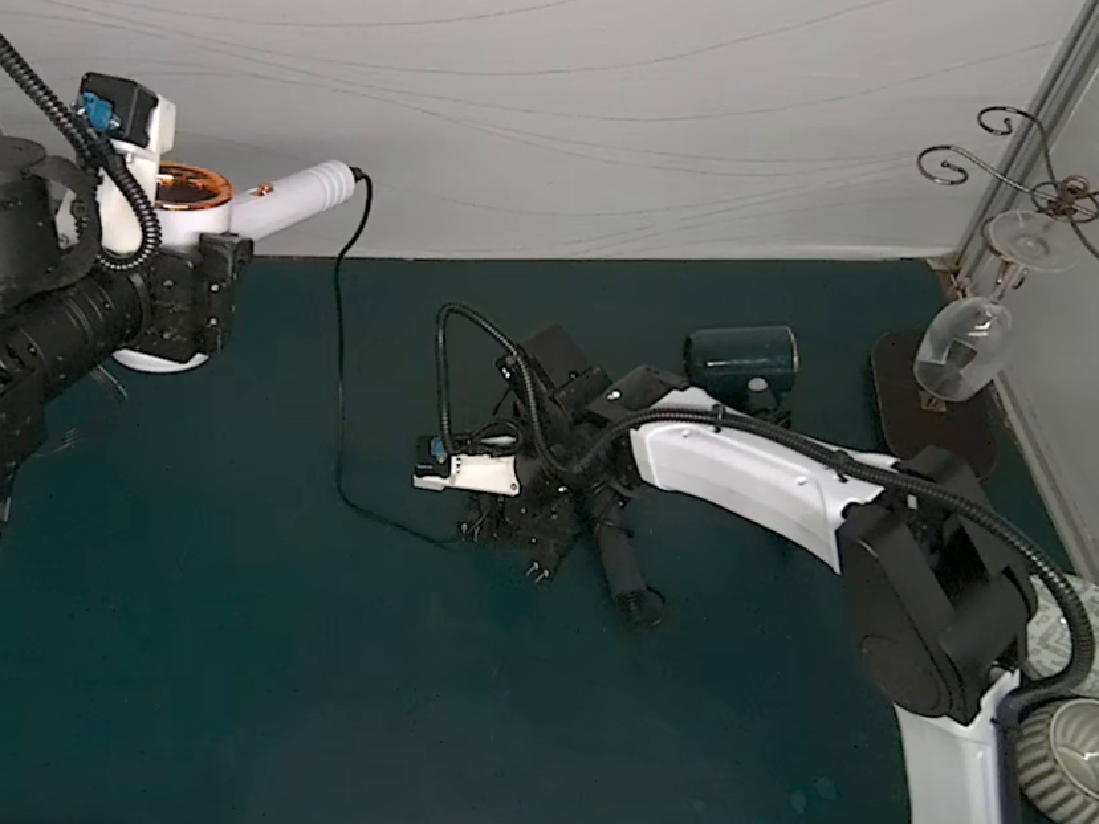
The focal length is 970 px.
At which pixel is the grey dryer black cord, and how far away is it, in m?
(542, 572), 0.955 m
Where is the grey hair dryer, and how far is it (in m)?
(607, 493), 0.977 m
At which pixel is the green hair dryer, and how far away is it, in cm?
(773, 350), 106.5 cm
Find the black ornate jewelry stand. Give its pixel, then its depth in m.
(1058, 225), 0.852 m
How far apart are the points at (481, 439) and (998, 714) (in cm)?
41.8
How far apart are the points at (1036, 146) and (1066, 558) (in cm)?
46.1
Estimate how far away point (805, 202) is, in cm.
121.9
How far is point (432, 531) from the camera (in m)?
0.993
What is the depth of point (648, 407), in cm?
69.2
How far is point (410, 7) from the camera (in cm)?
99.1
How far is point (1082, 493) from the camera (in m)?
1.071
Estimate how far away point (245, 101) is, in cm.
109.0
